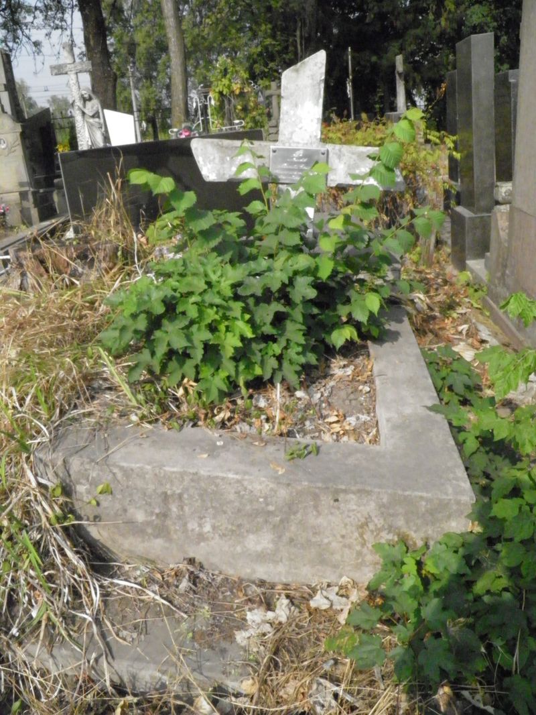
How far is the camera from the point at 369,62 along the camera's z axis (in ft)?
75.6

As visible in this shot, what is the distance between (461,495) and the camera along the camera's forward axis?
2.49 m

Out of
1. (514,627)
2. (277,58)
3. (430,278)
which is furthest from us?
(277,58)

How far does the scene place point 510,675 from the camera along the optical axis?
2.32m

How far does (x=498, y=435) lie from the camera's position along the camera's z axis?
2479mm

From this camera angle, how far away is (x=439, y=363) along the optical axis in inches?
152

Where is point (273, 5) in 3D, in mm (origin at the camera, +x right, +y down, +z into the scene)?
(184, -11369, 22516)

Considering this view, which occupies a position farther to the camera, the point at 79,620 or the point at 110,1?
the point at 110,1

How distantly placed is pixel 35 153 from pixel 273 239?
10.4 m

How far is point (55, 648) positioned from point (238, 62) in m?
21.5

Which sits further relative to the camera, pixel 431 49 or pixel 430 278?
pixel 431 49

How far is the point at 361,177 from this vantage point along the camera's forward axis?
3.62 metres

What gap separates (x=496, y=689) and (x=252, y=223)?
465 cm

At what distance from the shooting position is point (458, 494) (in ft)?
8.16

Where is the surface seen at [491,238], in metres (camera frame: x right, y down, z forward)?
(1.81, -0.96, 5.63)

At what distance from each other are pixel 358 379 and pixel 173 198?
1.27m

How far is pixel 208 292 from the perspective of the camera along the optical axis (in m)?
3.01

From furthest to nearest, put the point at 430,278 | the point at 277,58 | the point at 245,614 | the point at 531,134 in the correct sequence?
1. the point at 277,58
2. the point at 430,278
3. the point at 531,134
4. the point at 245,614

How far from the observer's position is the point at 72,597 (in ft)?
8.97

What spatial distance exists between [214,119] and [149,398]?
1678cm

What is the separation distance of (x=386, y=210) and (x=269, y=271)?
4.33 meters

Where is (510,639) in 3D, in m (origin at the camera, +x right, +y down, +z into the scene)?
(0.79, 0.92, 2.28)

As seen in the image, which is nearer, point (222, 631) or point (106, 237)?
point (222, 631)
